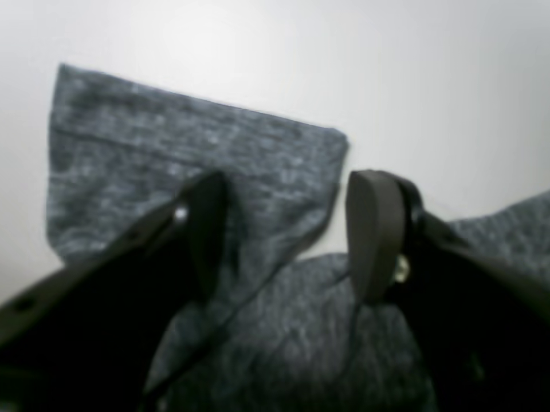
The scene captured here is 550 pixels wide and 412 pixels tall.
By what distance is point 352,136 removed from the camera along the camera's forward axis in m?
0.117

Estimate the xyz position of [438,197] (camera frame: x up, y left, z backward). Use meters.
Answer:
(0.003, -0.064, -0.119)

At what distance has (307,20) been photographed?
0.113 meters

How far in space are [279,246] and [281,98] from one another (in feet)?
0.181

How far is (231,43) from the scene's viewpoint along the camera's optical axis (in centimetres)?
11.5

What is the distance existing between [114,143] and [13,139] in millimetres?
40

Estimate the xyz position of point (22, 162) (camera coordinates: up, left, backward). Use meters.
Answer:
(0.018, 0.102, -0.130)

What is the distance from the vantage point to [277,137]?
0.390 ft

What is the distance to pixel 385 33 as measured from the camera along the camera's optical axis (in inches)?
4.36

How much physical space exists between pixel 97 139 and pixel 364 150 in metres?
0.105

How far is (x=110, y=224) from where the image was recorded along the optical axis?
0.118 metres

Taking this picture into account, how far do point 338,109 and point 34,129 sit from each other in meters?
0.119

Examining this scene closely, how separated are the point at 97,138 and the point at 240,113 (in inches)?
2.28

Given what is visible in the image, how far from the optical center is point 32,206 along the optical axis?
134 mm

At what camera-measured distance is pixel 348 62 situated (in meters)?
0.113

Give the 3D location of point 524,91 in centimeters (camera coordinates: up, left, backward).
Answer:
(4.2, -9.1, -10.8)

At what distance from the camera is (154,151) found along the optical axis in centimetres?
12.6

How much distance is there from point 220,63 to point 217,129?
0.024 metres
